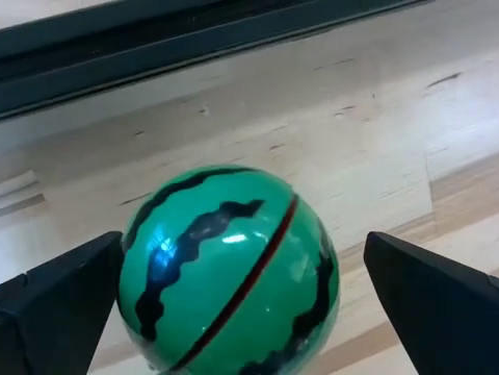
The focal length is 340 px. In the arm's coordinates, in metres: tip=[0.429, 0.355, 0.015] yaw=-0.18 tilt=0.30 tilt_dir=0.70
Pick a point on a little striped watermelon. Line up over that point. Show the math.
Little striped watermelon: at (229, 270)
Where the gripper would land: (253, 249)
Offset right in the picture ≈ -0.014 m
Offset up in the picture ≈ 0.005 m (as if seen from straight overhead; perspective puts the point's pixel below the landing spot)
Picture right, in the arm's axes = (cos(yaw), sin(yaw)) = (cos(-0.18), sin(-0.18)) = (0.984, -0.179)
Picture up, in the arm's axes = (-sin(yaw), cos(yaw)) = (0.179, 0.984)
Move = offset right × picture right + offset up × picture up = -0.014 × (0.984, -0.179) + 0.005 × (0.179, 0.984) = (-0.013, 0.007) m
Goal = tip + move = (0.429, 0.355) + (-0.013, 0.007) = (0.416, 0.362) m
Distance to move = √((-0.013)² + 0.007²) = 0.015 m
Lined up before the move (within 0.02 m)? 0.015 < 0.02, so yes
